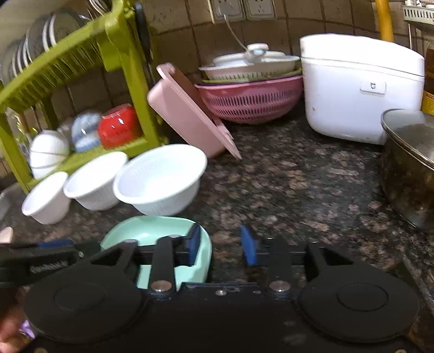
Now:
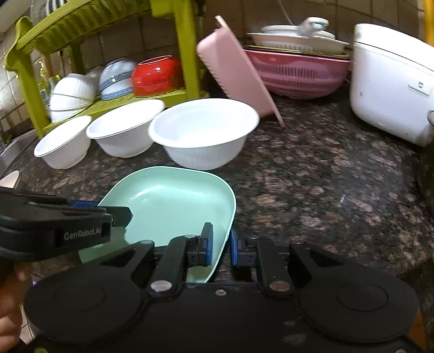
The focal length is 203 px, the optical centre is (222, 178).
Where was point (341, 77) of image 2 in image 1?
[295, 94]
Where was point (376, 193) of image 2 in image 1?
[334, 210]
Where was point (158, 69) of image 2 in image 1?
[119, 120]
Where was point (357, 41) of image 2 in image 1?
[302, 56]
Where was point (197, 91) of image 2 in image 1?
[155, 138]
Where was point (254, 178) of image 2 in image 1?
[211, 217]
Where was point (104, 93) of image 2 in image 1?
[77, 146]
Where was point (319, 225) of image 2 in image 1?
hidden
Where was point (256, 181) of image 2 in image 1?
[212, 219]
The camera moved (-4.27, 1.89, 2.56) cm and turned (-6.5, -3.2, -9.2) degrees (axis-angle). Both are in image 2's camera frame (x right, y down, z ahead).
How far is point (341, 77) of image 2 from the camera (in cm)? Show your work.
In image 1: (295, 94)
Lens distortion: too large to triangulate
Depth ≈ 34.6 cm
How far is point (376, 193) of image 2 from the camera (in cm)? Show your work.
In image 1: (334, 210)
Lens distortion: too large to triangulate
Depth ≈ 19.5 cm
